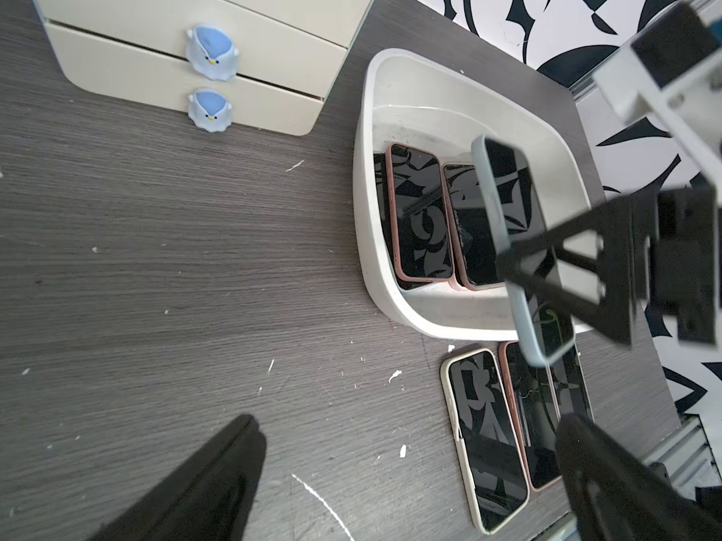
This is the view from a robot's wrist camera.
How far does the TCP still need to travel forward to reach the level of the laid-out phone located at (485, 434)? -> 5.9 inches in the pointing direction.
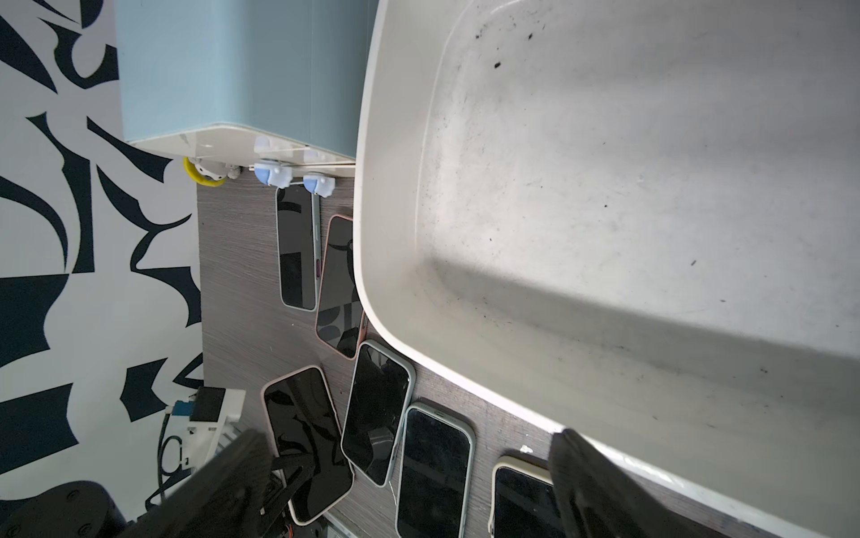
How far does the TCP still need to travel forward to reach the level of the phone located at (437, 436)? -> 5.6 inches in the pointing direction.
